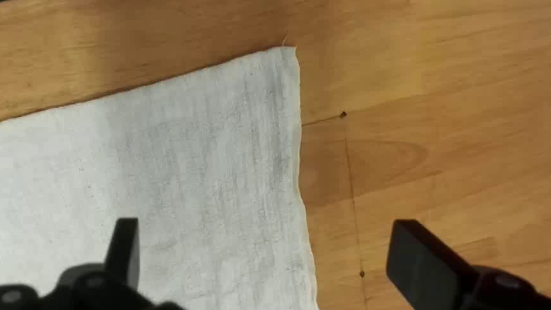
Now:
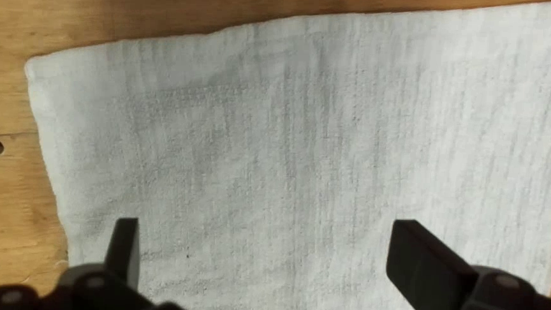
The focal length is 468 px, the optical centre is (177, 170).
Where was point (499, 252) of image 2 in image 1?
[257, 265]
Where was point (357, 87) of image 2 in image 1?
[79, 162]
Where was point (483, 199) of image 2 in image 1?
[226, 227]
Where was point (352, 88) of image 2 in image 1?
[75, 164]
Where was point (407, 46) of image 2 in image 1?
[109, 123]
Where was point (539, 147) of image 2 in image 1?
[257, 176]
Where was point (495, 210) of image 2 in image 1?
[240, 233]
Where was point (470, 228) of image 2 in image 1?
[223, 251]
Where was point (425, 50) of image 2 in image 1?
[126, 122]
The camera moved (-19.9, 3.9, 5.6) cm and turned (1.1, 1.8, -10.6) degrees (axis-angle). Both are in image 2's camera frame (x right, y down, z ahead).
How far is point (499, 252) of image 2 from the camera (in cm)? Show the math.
Same point in image 1: (257, 265)
Lens distortion: small
Corrected for the turn = (257, 265) rotated by (-1.1, -1.8, 10.6) degrees = (223, 286)
Shift in x = 223 - 499 = -276 px
Pixels from centre = 223 - 177 = 46 px
Depth = (focal length · move right - pixels from centre · move ahead) / shift = (468 · (-19.9) - 46 · 5.6) / (-276) = (-9313.2 - 257.6) / (-276) = -9570.8 / (-276) = 34.7 cm
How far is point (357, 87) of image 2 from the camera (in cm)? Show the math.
Same point in image 1: (79, 162)
Lens distortion: small
Corrected for the turn = (79, 162) rotated by (-1.1, -1.8, 10.6) degrees = (66, 152)
Shift in x = 66 - 357 = -291 px
Pixels from centre = 66 - 177 = -111 px
Depth = (focal length · move right - pixels from centre · move ahead) / shift = (468 · (-19.9) - (-111) · 5.6) / (-291) = (-9313.2 - (-621.6)) / (-291) = -8691.6 / (-291) = 29.9 cm
